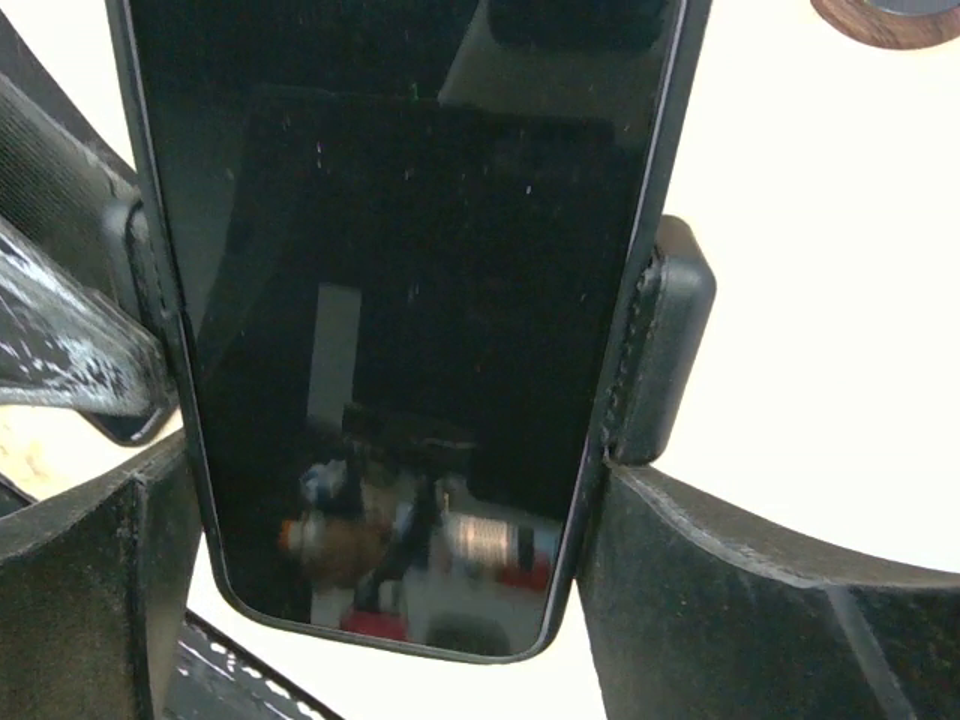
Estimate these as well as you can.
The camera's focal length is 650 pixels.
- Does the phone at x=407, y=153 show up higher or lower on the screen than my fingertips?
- Higher.
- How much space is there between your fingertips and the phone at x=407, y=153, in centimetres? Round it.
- 7 cm.
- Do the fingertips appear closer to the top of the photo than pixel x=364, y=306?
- No.
